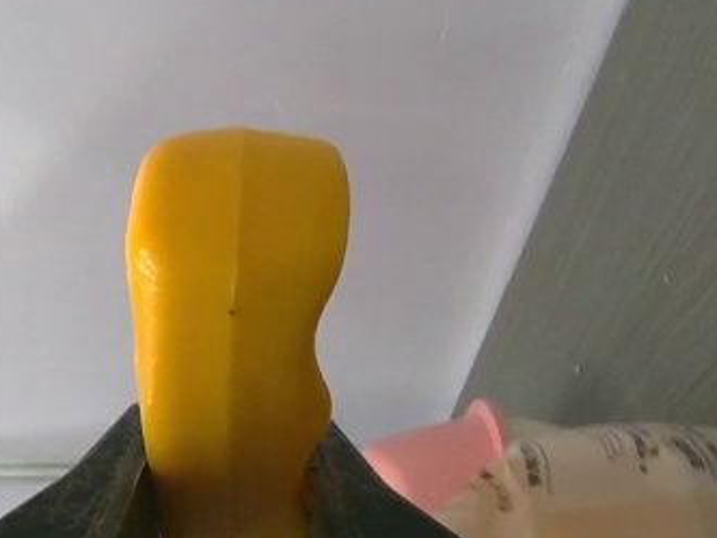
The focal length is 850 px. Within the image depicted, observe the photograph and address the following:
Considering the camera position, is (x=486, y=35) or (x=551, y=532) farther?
(x=486, y=35)

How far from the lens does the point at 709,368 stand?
1.490 feet

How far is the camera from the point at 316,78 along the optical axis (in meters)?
0.637

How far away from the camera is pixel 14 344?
0.926 meters

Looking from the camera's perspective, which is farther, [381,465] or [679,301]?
[381,465]

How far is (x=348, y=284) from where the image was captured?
862mm

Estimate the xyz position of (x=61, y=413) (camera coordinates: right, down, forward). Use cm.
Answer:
(-39.2, 19.1, 107.2)

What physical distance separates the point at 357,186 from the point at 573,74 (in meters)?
0.194

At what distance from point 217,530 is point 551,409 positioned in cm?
60.6

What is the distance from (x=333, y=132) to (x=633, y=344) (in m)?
0.282

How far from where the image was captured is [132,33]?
588 millimetres

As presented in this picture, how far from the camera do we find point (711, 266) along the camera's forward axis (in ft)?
1.492

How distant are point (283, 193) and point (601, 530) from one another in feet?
0.641

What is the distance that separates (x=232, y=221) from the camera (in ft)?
0.263

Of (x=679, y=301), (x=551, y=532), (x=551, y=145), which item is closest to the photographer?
(x=551, y=532)

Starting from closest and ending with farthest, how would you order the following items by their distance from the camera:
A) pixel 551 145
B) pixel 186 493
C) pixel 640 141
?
pixel 186 493 → pixel 640 141 → pixel 551 145

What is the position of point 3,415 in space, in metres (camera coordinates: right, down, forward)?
(-0.474, 0.196, 1.072)

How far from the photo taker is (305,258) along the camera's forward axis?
82mm

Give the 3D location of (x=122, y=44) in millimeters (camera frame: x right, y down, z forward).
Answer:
(-169, -160, 596)

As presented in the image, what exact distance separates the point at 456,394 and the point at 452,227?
1.108 ft

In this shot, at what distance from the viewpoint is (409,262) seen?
2.742 feet

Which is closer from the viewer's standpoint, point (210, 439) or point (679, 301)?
point (210, 439)
